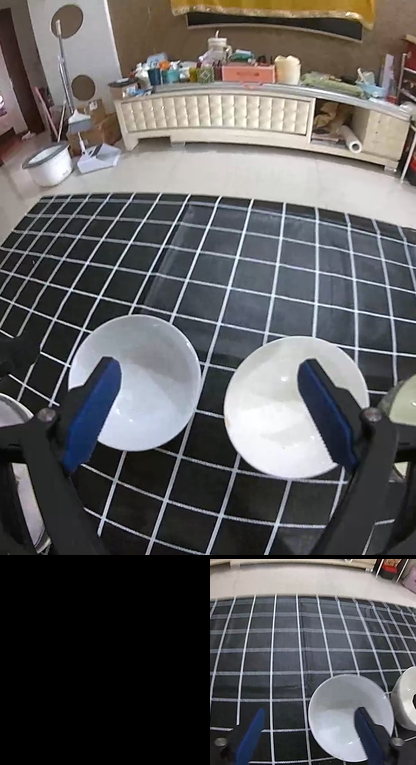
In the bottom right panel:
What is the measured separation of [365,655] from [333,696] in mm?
137

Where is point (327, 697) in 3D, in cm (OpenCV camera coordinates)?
(1.9, 4.7, 21.3)

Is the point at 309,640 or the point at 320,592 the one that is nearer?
the point at 309,640

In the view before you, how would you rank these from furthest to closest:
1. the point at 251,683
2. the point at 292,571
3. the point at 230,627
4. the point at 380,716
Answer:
1. the point at 292,571
2. the point at 230,627
3. the point at 251,683
4. the point at 380,716

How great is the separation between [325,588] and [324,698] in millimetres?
1141

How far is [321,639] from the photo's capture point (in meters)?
0.320

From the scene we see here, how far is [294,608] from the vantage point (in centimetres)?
35.7

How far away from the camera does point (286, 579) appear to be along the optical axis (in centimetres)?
116.9

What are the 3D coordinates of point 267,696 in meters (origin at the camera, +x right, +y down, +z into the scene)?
(-0.069, 0.053, 0.243)

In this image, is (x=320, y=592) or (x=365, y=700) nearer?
(x=365, y=700)

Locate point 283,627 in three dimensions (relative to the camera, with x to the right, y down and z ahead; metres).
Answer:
(-0.058, -0.069, 0.321)

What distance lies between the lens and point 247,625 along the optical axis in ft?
1.019

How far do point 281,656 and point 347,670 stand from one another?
120 mm

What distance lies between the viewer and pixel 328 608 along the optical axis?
0.374m

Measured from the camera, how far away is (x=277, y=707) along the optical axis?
23.7cm

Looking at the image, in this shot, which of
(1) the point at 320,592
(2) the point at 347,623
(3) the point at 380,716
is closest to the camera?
(3) the point at 380,716

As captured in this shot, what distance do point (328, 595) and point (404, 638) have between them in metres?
0.224

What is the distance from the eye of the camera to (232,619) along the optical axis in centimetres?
31.5

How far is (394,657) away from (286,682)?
232 mm

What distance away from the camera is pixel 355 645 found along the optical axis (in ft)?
1.071

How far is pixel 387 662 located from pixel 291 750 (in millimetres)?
248

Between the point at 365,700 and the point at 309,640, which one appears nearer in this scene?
the point at 365,700

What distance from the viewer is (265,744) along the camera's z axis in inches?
8.06
